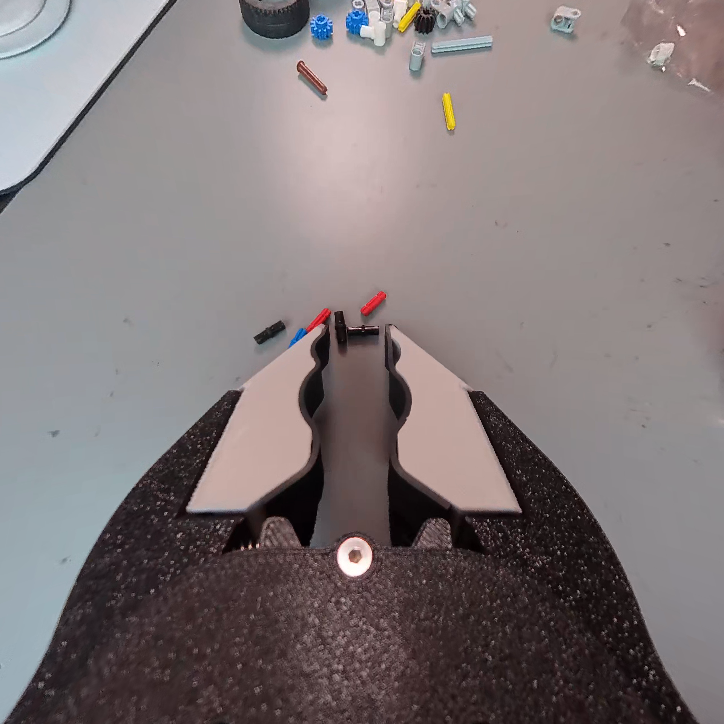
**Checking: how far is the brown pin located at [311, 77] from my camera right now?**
18.2cm, roughly.

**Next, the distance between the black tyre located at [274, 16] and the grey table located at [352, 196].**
Best guess: 12.3cm.

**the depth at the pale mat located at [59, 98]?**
17.6cm, roughly.

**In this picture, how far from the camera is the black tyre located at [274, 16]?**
The depth is 18.2cm.

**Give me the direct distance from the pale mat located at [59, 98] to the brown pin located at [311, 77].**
Best guess: 14.6cm.

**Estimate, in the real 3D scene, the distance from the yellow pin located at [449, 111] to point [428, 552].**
It comes to 22.5cm.

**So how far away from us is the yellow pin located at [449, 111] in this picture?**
Approximately 17.9cm.

